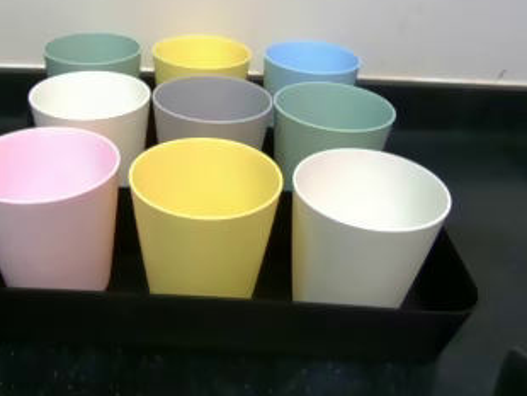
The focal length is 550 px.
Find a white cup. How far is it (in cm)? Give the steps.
Pixel: (371, 198)
Edge pixels: (371, 150), (371, 305)
Size in the image = 305 - 150 = 155 px
Actual size ≈ 8.1 cm
Depth = focal length * actual size / size in the image = 550 * 8.1 / 155 = 28.7 cm
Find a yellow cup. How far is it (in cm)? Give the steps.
Pixel: (204, 181)
Edge pixels: (199, 295), (208, 137)
Size in the image = sqrt((208 - 199)^2 + (295 - 137)^2) = 158 px
Actual size ≈ 8.4 cm
Depth = focal length * actual size / size in the image = 550 * 8.4 / 158 = 29.2 cm
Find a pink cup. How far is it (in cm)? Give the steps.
Pixel: (38, 174)
Edge pixels: (36, 285), (43, 127)
Size in the image = sqrt((43 - 36)^2 + (285 - 127)^2) = 158 px
Actual size ≈ 8.5 cm
Depth = focal length * actual size / size in the image = 550 * 8.5 / 158 = 29.6 cm
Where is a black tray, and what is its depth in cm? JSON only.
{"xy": [124, 316], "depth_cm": 27.5}
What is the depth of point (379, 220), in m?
0.30
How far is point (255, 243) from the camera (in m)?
0.26
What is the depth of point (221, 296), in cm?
27.6
